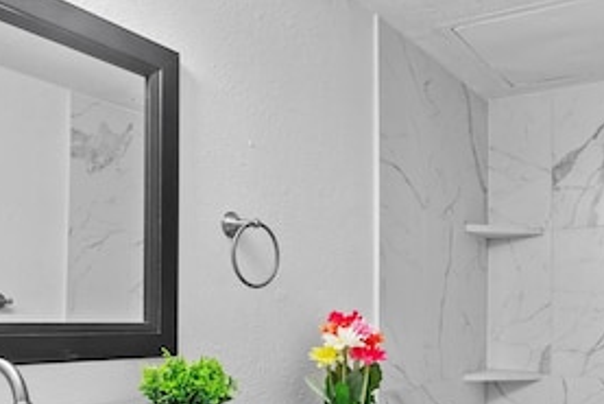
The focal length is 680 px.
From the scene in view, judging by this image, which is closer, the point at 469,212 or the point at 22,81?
the point at 22,81

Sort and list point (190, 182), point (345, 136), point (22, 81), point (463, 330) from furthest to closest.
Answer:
point (463, 330)
point (345, 136)
point (190, 182)
point (22, 81)

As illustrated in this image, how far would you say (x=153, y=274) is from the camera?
4.90 feet

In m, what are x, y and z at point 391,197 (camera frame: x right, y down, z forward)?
(0.31, -0.01, 2.33)

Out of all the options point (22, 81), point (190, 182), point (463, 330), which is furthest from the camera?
point (463, 330)

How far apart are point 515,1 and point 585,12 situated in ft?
0.80

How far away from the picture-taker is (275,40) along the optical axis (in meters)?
1.92

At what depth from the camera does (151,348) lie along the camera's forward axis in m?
1.46

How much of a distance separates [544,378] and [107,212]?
2059 mm

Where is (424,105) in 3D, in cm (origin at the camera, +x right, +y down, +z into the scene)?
(47, -36, 261)

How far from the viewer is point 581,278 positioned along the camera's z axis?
2735 mm

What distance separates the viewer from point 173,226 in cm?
154

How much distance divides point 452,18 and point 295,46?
0.66 metres

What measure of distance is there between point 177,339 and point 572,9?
5.30 feet

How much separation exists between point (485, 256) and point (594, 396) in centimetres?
77

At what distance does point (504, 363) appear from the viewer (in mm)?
2882

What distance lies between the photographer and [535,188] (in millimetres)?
2924

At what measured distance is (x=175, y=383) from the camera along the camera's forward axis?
1.34m

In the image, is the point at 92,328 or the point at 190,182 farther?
the point at 190,182

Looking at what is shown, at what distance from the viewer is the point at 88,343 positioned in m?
1.35

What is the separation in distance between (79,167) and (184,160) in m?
0.25

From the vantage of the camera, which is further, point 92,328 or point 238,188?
point 238,188

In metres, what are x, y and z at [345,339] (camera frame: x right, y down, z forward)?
(0.12, 0.36, 1.74)
